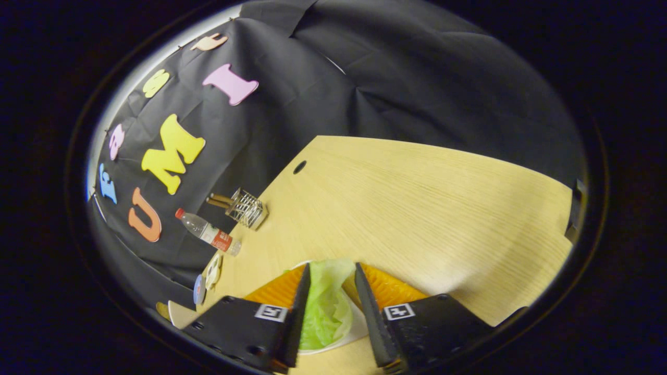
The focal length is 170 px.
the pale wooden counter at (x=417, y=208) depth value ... 0.162 m.
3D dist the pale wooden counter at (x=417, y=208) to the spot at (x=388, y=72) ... 0.642 m.
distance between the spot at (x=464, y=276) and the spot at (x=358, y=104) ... 0.920 m.
